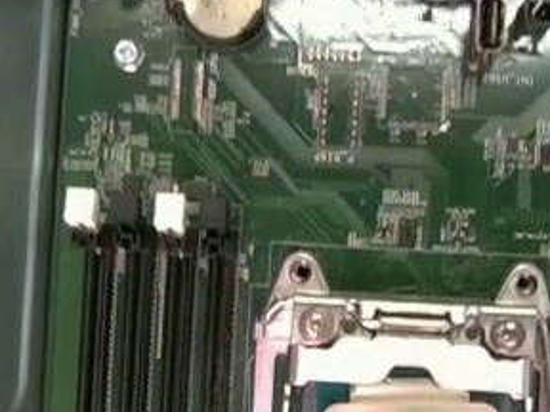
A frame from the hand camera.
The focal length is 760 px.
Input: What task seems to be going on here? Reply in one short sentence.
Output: It looks like computer hardware assembly or inspection, though no action is clearly visible.
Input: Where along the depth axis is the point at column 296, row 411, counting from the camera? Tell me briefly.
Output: Roughly 7.2 in from the viewpoint.
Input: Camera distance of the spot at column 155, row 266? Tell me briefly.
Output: 7.5 in from the camera.
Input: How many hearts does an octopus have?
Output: Three hearts
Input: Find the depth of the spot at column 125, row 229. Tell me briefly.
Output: Somewhere near 7.1 in.
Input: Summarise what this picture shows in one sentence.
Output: It is a close view from above of a green circuit board with a metal-framed processor socket, dark memory slots with black and white latches, and a round silver battery at the top.
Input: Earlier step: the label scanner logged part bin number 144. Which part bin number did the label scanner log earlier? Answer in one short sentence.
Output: The scanner logged part bin number 144.
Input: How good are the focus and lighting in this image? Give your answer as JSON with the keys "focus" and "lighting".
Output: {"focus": "soft and slightly blurry", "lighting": "bright, with glare on shiny surfaces"}
